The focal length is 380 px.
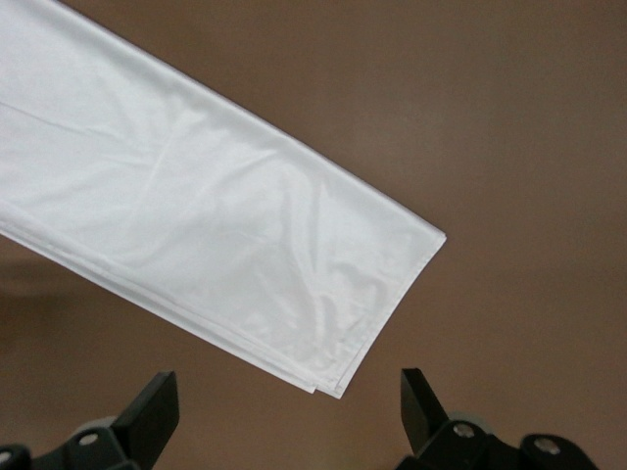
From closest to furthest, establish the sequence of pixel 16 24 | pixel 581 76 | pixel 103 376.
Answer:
pixel 16 24 < pixel 581 76 < pixel 103 376

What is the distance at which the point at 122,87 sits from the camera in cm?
56.3

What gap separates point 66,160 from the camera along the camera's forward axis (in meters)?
0.58

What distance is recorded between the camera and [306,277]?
24.56 inches

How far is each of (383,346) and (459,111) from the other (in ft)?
1.33

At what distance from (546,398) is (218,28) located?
2.732ft

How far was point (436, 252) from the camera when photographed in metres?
0.63

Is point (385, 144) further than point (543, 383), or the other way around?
point (543, 383)

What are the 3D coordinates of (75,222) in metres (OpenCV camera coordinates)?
(-0.380, -0.022, 0.595)

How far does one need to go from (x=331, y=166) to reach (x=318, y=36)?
0.20m

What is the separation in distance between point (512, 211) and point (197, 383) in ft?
1.99

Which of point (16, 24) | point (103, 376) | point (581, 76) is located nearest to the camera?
point (16, 24)

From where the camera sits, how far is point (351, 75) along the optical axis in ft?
1.90

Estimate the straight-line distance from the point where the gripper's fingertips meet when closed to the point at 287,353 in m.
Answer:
0.50

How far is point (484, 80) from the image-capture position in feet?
1.93

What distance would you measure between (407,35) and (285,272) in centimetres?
41.4

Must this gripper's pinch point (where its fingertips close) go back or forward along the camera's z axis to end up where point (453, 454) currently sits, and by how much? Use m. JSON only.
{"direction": "back", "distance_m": 0.069}

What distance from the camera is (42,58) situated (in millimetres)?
552

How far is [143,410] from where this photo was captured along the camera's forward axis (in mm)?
119

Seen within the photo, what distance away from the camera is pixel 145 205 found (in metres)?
0.60

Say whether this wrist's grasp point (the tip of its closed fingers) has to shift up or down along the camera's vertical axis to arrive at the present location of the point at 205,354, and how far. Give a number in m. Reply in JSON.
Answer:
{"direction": "down", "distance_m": 0.141}

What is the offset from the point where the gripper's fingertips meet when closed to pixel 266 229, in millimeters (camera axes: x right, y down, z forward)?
(-67, -71, 445)

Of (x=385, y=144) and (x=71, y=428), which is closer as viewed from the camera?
(x=385, y=144)

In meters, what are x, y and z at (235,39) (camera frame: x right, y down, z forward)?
(-0.120, -0.295, 0.563)

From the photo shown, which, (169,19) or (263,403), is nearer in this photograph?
(169,19)

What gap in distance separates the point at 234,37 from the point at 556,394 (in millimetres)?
816

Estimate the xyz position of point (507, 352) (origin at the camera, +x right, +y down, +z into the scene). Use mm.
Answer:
(339, 205, 664)
